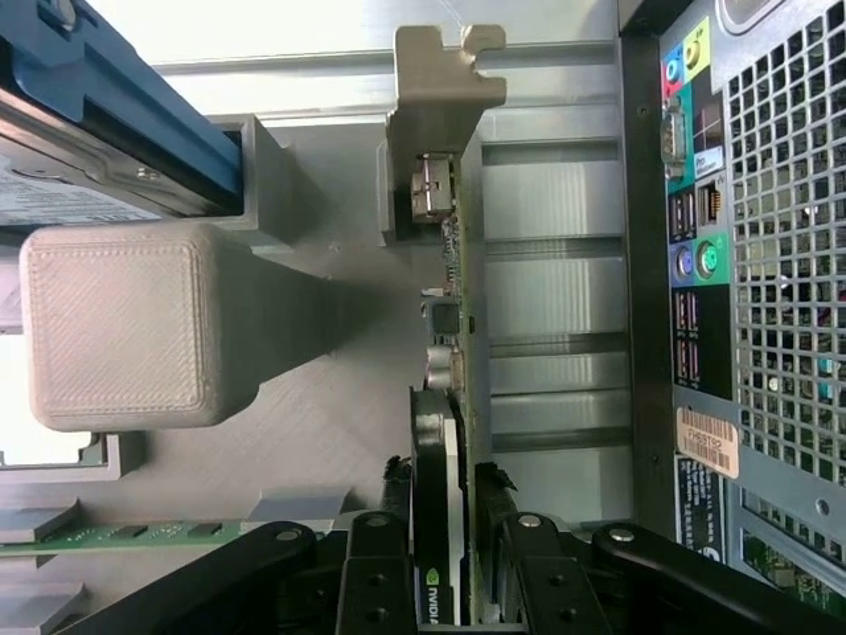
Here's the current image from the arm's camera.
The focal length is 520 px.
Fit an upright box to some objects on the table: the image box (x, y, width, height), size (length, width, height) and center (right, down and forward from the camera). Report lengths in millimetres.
1. gray plastic block: [21, 222, 307, 209], [28, 27, 143], [-43, 0, 140] mm

